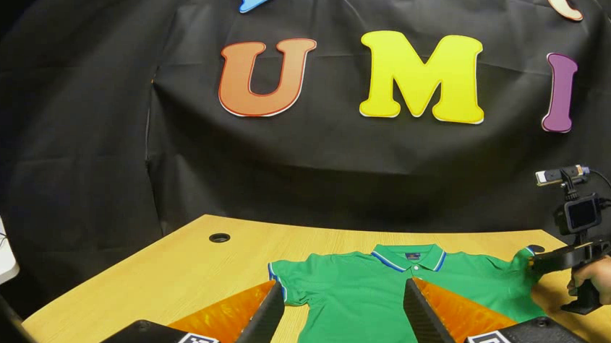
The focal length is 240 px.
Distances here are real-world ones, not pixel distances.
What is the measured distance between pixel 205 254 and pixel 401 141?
1.824ft

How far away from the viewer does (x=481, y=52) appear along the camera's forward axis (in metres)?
0.402

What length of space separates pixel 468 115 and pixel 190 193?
0.892m

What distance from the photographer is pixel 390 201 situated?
57.5cm

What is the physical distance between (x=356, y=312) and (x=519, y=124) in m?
0.639

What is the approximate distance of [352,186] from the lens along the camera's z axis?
0.600m

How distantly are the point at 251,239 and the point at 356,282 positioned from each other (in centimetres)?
28.8

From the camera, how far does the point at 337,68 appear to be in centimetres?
56.6

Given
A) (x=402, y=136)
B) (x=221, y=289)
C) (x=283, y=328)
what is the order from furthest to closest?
(x=402, y=136) > (x=221, y=289) > (x=283, y=328)

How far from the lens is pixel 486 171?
473 millimetres

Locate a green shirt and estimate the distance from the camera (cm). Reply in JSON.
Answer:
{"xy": [356, 336], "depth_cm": 22.9}

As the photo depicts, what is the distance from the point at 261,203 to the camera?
2.278 feet

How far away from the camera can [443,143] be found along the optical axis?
499mm

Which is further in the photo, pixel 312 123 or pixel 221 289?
pixel 312 123

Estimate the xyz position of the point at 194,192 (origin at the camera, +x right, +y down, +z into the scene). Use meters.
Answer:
(-0.390, 0.077, 0.743)

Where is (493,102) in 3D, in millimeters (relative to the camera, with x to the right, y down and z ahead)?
(468, -215, 423)

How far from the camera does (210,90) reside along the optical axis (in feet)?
2.165

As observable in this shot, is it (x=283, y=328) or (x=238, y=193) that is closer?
(x=283, y=328)
